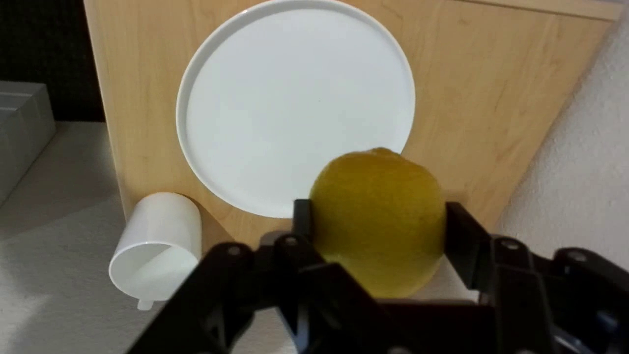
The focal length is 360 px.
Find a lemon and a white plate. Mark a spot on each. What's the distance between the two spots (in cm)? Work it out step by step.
Lemon: at (378, 217), depth ≈ 14.4 cm
White plate: at (295, 98), depth ≈ 39.2 cm
Gap in the image plane ≈ 11.3 cm
Depth gap = 39.2 - 14.4 = 24.8 cm
Distance = √(gap in the image plane² + depth gap²) = √(11.3² + 24.8²) = 27.3 cm
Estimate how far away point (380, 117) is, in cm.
41.7
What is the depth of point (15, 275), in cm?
58.1
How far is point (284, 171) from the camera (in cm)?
44.3
